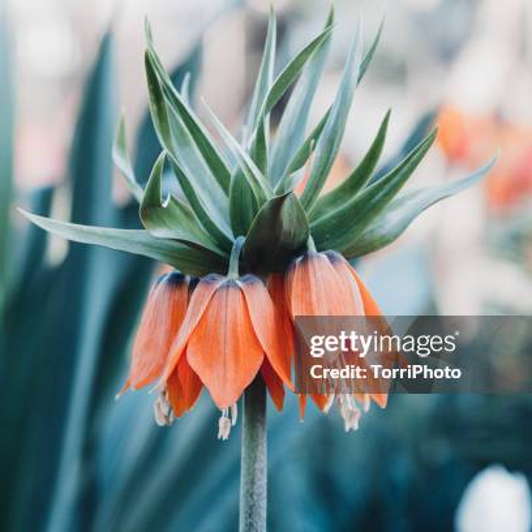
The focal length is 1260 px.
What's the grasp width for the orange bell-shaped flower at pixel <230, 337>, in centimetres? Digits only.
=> 5.0
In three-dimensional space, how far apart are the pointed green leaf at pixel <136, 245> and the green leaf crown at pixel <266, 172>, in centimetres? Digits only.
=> 6.2
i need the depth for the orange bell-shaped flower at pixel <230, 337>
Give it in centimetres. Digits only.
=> 48.4
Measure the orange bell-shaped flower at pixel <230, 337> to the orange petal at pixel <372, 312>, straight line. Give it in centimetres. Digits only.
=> 6.7
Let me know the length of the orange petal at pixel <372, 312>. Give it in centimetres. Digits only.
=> 6.2
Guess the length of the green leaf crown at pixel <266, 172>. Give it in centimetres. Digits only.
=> 18.2
